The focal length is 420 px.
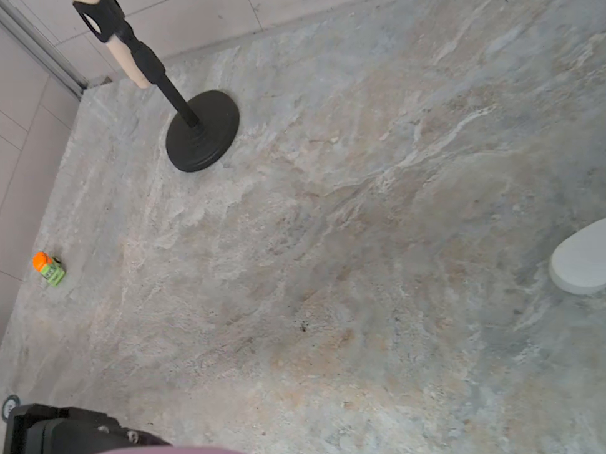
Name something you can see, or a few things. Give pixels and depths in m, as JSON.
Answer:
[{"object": "closed white case", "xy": [601, 253], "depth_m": 0.378}]

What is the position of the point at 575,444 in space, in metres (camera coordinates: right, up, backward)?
(0.191, -0.151, -0.346)

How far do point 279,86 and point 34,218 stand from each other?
515 mm

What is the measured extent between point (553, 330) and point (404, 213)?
0.153 metres

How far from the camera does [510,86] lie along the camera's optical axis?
1.607 feet

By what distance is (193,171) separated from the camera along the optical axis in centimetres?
59.2

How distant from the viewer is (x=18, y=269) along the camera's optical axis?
0.690 meters

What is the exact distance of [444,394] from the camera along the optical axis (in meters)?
0.382

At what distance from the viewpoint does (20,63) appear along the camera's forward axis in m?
0.720

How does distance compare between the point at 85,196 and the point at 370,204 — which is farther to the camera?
the point at 85,196

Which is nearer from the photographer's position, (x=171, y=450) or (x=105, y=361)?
(x=171, y=450)

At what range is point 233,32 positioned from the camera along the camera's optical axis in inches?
27.37

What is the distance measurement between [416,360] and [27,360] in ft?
1.800

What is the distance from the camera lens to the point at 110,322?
53.1 cm

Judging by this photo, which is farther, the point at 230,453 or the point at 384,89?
the point at 384,89

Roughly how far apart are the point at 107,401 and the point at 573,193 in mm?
518

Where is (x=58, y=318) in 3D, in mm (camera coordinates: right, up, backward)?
(-374, -128, -568)

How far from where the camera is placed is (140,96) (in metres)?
0.709
